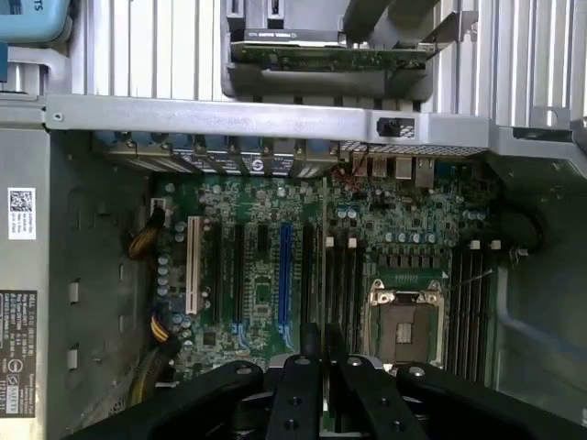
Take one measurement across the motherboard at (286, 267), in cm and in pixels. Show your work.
True size ≈ 27.7 cm
Endpoints: (155, 276), (451, 257)
Size in the image = √((451 − 155)² + (276 − 257)²) = 297 px
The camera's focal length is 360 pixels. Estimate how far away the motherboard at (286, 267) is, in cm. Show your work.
Distance = focal length × true size / size in the image = 360 × 27.7 / 297 = 33.6 cm
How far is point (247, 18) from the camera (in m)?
0.336
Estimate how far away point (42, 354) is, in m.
0.180
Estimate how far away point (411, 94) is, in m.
0.355
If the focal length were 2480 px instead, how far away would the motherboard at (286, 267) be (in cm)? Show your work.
Distance = focal length × true size / size in the image = 2480 × 27.7 / 297 = 231.3 cm
